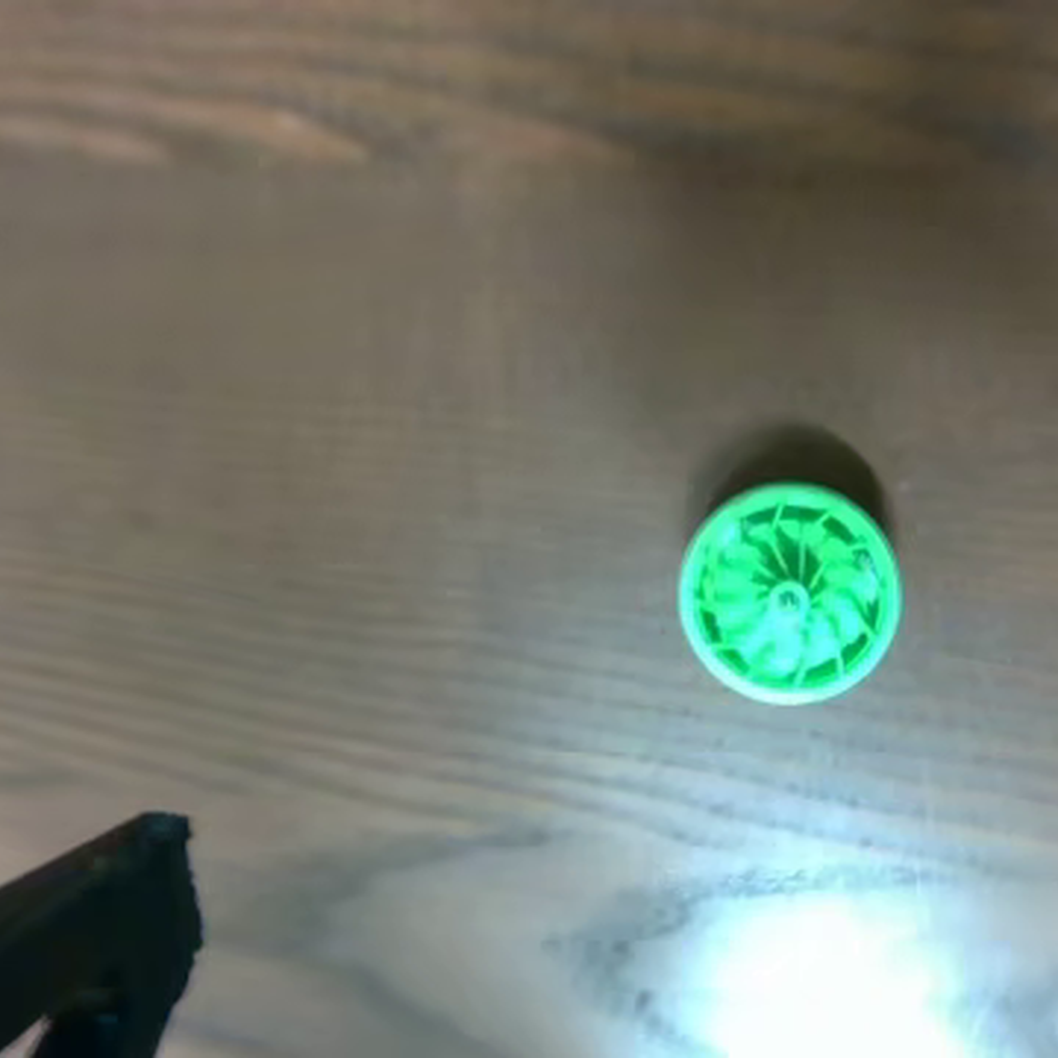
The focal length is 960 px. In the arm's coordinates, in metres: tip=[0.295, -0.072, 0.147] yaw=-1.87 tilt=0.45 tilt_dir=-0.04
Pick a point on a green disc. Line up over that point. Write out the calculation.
Green disc: pixel (789, 571)
Where the gripper would land: (706, 660)
Offset right in the image ≈ 0.019 m
Offset up in the image ≈ 0.022 m
Image right, in the arm's axes = (cos(yaw), sin(yaw)) = (cos(-1.87), sin(-1.87)) = (-0.295, -0.956)
Image up, in the arm's axes = (-sin(yaw), cos(yaw)) = (0.956, -0.295)
Move = offset right × image right + offset up × image up = 0.019 × (-0.295, -0.956) + 0.022 × (0.956, -0.295) = (0.015, -0.025) m
Target = tip + move = (0.295, -0.072) + (0.015, -0.025) = (0.310, -0.097) m
Distance to move = √(0.015² + (-0.025)²) = 0.029 m
Lined up before moving (within 0.02 m)? 0.029 ≥ 0.02, so no
